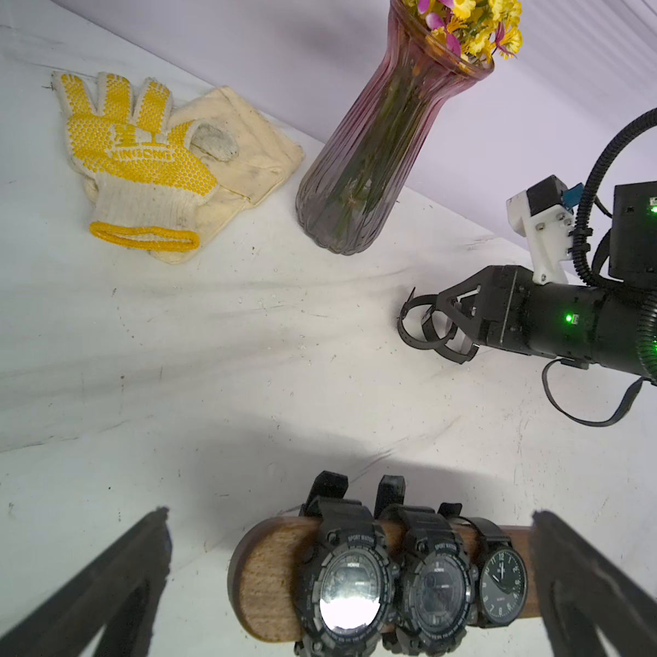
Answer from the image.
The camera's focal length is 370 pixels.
[request] Which way should a virtual pan shift the view, right or left, so that the knit glove drifts toward the edge?
[reply] right
[request] If a scanner moves across this frame right to left, which of the knit glove or the watch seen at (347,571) gets scanned earlier?
[reply] the watch
[request] Sorting by position in the frame with the highest in the image listed first, which of the vase or the watch comes first?
[reply] the vase
[request] Suppose a laser rangefinder on the camera measures both. Which reflection returns later, the watch or the vase?
[reply] the vase
